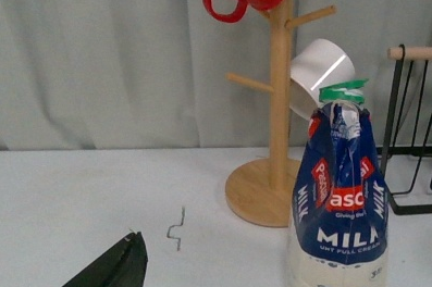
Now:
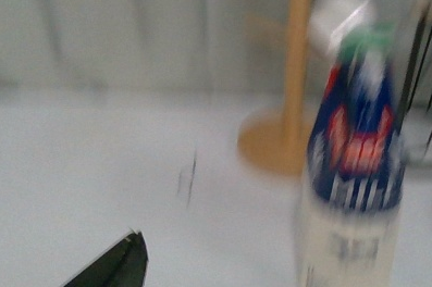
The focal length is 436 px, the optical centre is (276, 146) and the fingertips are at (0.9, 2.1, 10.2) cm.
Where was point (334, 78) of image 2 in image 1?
[314, 133]
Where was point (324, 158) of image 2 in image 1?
[309, 210]
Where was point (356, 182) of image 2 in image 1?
[339, 233]
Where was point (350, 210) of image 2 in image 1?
[336, 261]
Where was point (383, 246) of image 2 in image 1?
out of view
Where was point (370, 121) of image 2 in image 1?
[349, 174]
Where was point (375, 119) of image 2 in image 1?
[354, 172]
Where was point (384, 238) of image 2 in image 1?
out of view
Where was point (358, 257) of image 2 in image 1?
out of view
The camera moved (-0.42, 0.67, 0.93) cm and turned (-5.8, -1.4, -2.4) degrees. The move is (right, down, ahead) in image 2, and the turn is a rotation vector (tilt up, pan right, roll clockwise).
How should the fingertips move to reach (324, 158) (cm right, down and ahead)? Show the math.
Same point in image 1: (309, 210)
Lens distortion: small
Corrected for the turn = (309, 210) rotated by (5.8, 1.4, 2.4) degrees = (318, 167)
Shift in y = 167 - 158 = 9 px, too small to triangulate
Depth: about 29.3 cm
Right of the camera = (x - centre x) * depth / focal length = (324 - 276) * 29.3 / 436 = 3.2 cm
Down from the camera = (y - centre y) * depth / focal length = (158 - 146) * 29.3 / 436 = 0.8 cm
Offset = (right, down, depth) - fingertips = (3.2, 0.8, 29.3) - (0.9, 2.1, 10.2) = (2.3, -1.3, 19.1) cm
Would closing now pinch that exact spot? no
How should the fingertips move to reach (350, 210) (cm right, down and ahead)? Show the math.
Same point in image 1: (336, 261)
Lens distortion: small
Corrected for the turn = (336, 261) rotated by (5.8, 1.4, 2.4) degrees = (342, 218)
Shift in x = 342 - 350 = -8 px, too small to triangulate
Depth: about 28.1 cm
Right of the camera = (x - centre x) * depth / focal length = (350 - 276) * 28.1 / 436 = 4.8 cm
Down from the camera = (y - centre y) * depth / focal length = (210 - 146) * 28.1 / 436 = 4.1 cm
Offset = (right, down, depth) - fingertips = (4.8, 4.1, 28.1) - (0.9, 2.1, 10.2) = (3.9, 2.0, 17.9) cm
Would closing now pinch that exact spot? no
